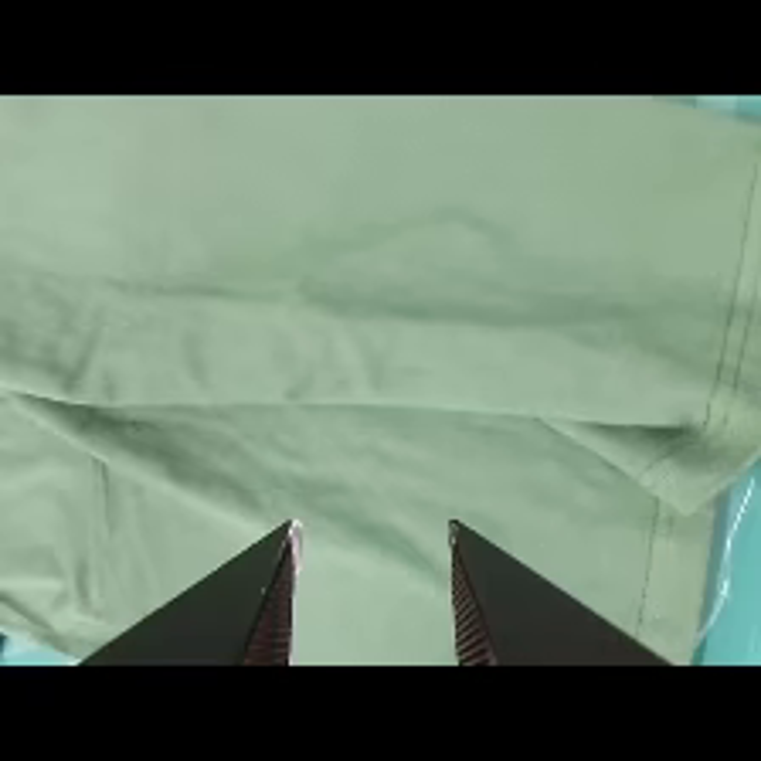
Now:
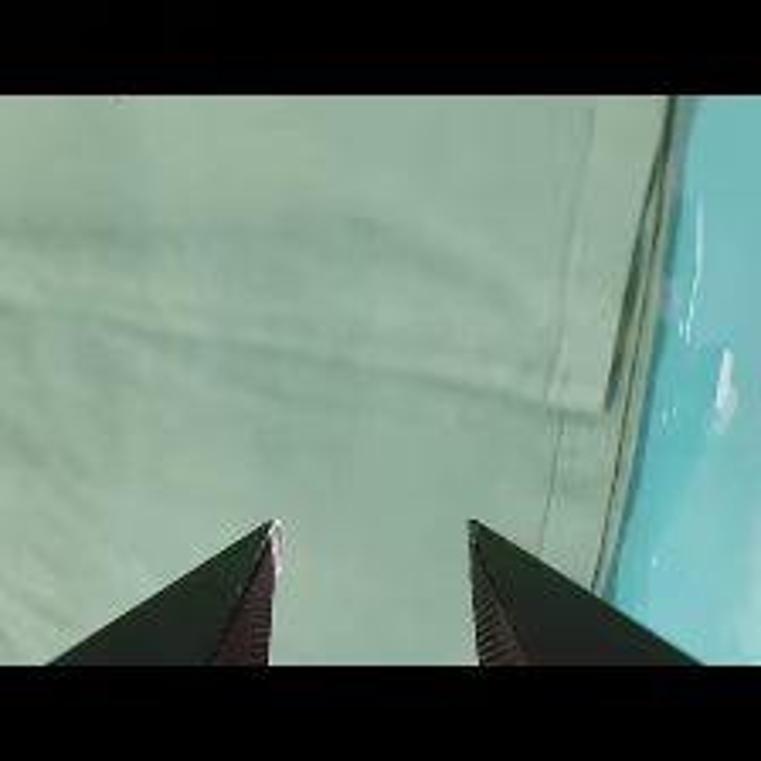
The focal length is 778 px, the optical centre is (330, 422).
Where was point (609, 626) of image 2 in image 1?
on the gripper
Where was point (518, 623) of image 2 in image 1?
on the gripper
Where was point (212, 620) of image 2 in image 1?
on the gripper
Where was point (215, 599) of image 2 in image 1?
on the gripper
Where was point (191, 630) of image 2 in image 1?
on the gripper
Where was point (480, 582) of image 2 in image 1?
on the gripper
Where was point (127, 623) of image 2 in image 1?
on the gripper
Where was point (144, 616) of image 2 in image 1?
on the gripper
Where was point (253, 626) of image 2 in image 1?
on the gripper
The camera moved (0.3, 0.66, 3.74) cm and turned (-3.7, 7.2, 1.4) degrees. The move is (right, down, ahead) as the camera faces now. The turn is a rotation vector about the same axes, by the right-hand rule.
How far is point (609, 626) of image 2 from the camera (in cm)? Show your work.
Match in image 1: it moves with the camera, so can't triangulate
Depth by eye ~ 11.4 cm
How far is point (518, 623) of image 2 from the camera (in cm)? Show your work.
Match in image 1: it moves with the camera, so can't triangulate
Depth by eye ~ 12.7 cm
